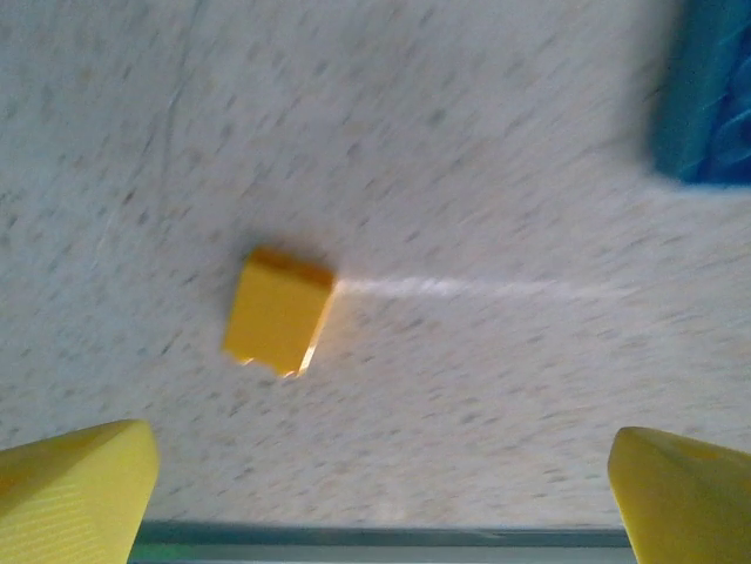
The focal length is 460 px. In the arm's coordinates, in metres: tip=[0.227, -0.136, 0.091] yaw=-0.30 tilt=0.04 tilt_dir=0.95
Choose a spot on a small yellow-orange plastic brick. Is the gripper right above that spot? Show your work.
Small yellow-orange plastic brick: pixel (276, 311)
Where the gripper would land: (380, 279)
Error right in the picture ≈ -0.036 m
Error up in the picture ≈ -0.006 m
Picture right, in the arm's axes = (cos(yaw), sin(yaw)) = (cos(-0.30), sin(-0.30)) = (0.955, -0.296)
Picture up, in the arm's axes = (-sin(yaw), cos(yaw)) = (0.296, 0.955)
Move = error right · picture right + error up · picture up = -0.036 · (0.955, -0.296) + (-0.006) · (0.296, 0.955) = (-0.036, 0.005) m
Target = tip + move = (0.227, -0.136) + (-0.036, 0.005) = (0.191, -0.131) m
Distance to move = √((-0.036)² + 0.005²) = 0.036 m
Lined up (within 0.02 m)? 0.036 ≥ 0.02, so no
